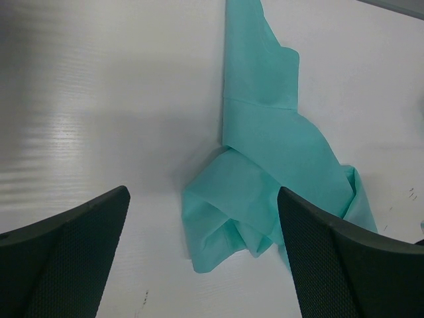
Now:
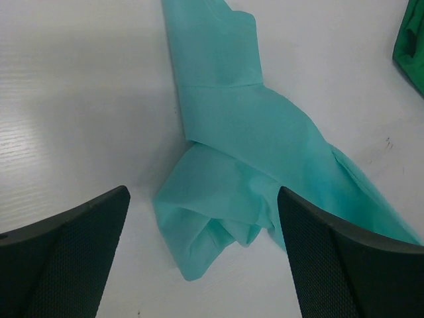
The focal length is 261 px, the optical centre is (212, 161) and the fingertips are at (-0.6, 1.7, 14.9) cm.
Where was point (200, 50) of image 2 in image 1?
[248, 73]
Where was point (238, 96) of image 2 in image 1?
[273, 116]
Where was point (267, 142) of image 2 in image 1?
[291, 161]
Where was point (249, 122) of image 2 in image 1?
[279, 140]
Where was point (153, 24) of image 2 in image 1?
[210, 54]
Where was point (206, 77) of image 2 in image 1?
[249, 95]
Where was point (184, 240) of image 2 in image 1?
[201, 233]
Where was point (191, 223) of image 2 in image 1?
[210, 219]
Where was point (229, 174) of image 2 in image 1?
[253, 181]
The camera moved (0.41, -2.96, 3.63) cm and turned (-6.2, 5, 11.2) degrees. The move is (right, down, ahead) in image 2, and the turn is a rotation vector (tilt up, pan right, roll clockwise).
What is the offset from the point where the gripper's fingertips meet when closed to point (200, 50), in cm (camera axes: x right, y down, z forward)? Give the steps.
In image 1: (248, 73)
Lens distortion: small, but there's too little parallax to triangulate reliably
Depth by eye ≈ 25.1 cm
Right of the camera = (x − centre x) × depth / focal length = (200 − 212) × 25.1 / 261 = -1.2 cm
Down from the camera = (y − centre y) × depth / focal length = (50 − 161) × 25.1 / 261 = -10.7 cm
From the fingertips = (right, down, depth) − fingertips = (-1.2, -10.7, 25.1) − (-0.6, 1.7, 14.9) = (-0.6, -12.4, 10.2) cm
If I closed now, would that point be between the fingertips? no
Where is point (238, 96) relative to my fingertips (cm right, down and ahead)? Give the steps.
In image 1: (273, 116)
Lens distortion: small
Corrected for the turn = (273, 116) rotated by (6.2, -5, -11.2) degrees = (238, 78)
Shift in y = 78 − 96 = -18 px
Pixels from centre = 78 − 161 = -83 px
Depth = (focal length × move down − pixels from centre × move ahead) / shift = (261 × (-2.96) − (-83) × 3.63) / (-18) = (-772.56 − (-301.29)) / (-18) = -471.27 / (-18) = 26.2 cm
Right of the camera = (x − centre x) × depth / focal length = (238 − 212) × 26.2 / 261 = 2.6 cm
Down from the camera = (y − centre y) × depth / focal length = (96 − 161) × 26.2 / 261 = -6.5 cm
From the fingertips = (right, down, depth) − fingertips = (2.6, -6.5, 26.2) − (-0.6, 1.7, 14.9) = (3.2, -8.2, 11.3) cm
If I closed now, would that point be between the fingertips? no
